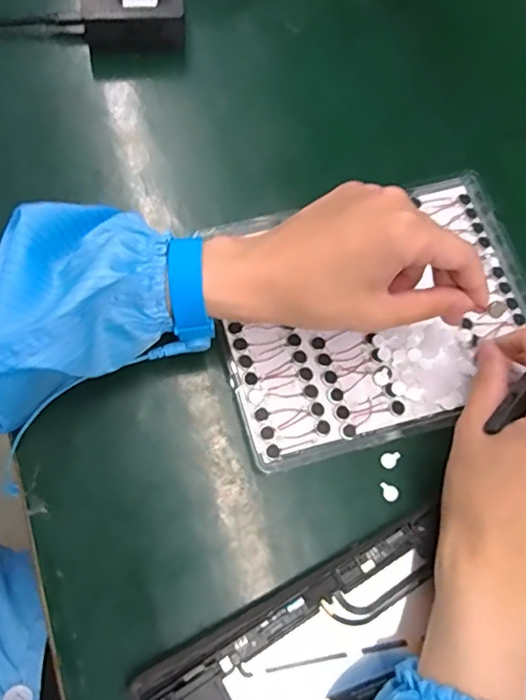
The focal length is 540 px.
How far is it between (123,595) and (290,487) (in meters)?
0.12

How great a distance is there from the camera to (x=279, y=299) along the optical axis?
0.957ft

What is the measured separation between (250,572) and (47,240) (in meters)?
0.22

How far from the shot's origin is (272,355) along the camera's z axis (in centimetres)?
35.6

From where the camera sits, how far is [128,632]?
0.30 meters

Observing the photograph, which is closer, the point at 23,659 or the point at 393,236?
the point at 393,236

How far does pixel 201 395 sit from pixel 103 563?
11.5cm

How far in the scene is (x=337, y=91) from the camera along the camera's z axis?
0.43m

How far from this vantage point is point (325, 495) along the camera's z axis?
1.116ft

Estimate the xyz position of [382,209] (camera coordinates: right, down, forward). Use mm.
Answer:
(59, -70, 280)

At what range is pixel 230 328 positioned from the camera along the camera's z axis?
1.169 ft

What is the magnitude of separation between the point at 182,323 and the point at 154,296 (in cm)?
2.4

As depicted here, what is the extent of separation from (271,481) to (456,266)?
0.16m

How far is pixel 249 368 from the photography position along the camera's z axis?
35.0cm

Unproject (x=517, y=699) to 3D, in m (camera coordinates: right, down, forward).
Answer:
(0.119, 0.166, 0.271)

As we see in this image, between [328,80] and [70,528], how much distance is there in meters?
0.38

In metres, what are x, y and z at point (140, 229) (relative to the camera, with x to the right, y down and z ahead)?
(-0.072, -0.070, 0.307)

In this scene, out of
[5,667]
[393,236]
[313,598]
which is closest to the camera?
[393,236]

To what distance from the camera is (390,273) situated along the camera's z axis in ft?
0.93

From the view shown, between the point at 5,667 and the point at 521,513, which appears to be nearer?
the point at 521,513

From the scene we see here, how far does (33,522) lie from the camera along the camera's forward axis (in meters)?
0.31

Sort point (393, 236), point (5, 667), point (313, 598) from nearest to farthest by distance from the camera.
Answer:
point (393, 236)
point (313, 598)
point (5, 667)
